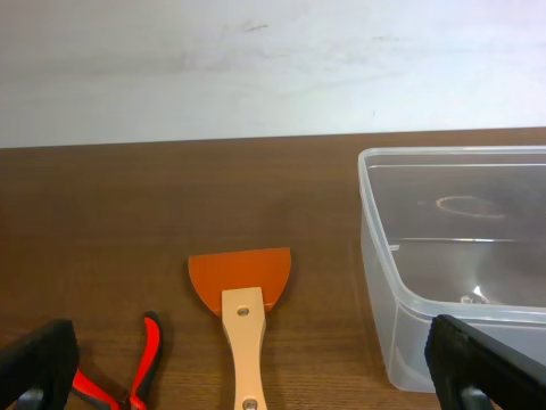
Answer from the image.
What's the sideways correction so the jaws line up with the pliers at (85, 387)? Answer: left: 116 millimeters
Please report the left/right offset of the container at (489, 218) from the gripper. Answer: right: 220 millimeters
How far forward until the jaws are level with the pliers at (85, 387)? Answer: 101 millimeters
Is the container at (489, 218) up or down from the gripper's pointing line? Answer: down
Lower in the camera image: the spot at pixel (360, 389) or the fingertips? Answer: the spot at pixel (360, 389)
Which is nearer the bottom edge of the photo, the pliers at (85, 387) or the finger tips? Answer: the pliers at (85, 387)
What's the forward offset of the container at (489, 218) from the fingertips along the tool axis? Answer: 232 millimeters
